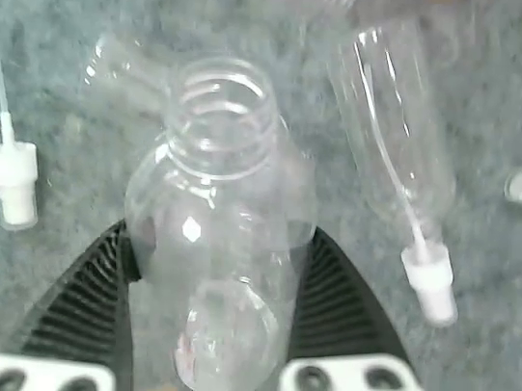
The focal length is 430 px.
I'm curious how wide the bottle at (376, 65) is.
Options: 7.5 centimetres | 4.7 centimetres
4.7 centimetres

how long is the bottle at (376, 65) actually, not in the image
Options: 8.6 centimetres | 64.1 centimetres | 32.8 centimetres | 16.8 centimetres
16.8 centimetres

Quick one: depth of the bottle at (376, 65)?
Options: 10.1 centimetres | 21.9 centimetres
21.9 centimetres

